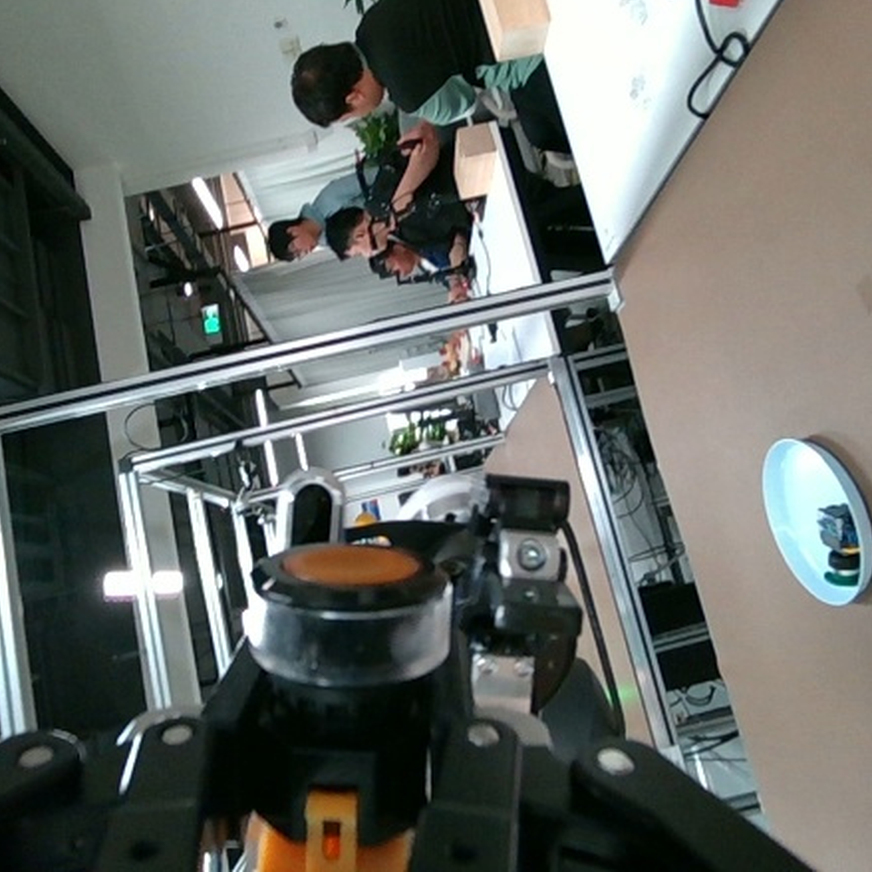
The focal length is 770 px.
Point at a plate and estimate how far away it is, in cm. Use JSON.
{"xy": [807, 483], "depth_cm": 83.2}
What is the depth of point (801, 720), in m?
1.01
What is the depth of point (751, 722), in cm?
118.0
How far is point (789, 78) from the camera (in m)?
0.73
